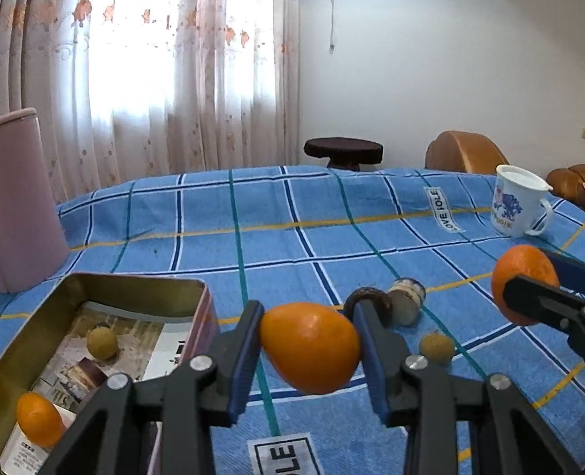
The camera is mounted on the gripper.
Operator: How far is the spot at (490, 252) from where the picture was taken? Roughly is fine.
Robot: 13in
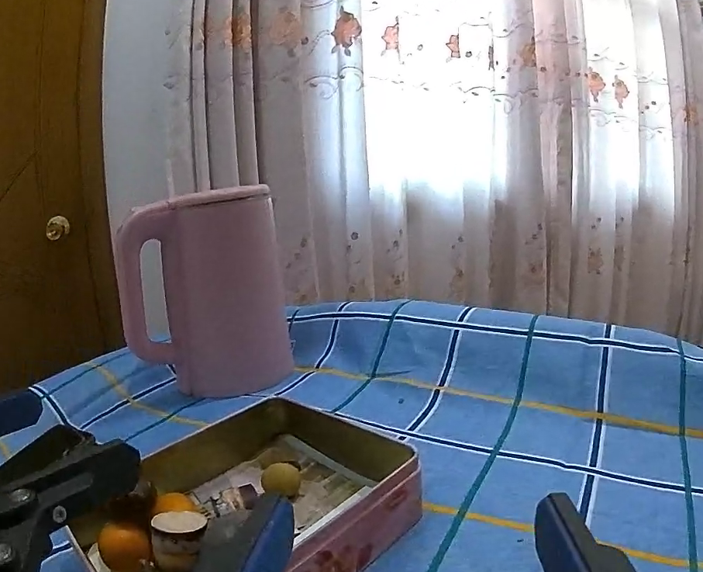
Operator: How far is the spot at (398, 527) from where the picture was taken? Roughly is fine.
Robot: 10in
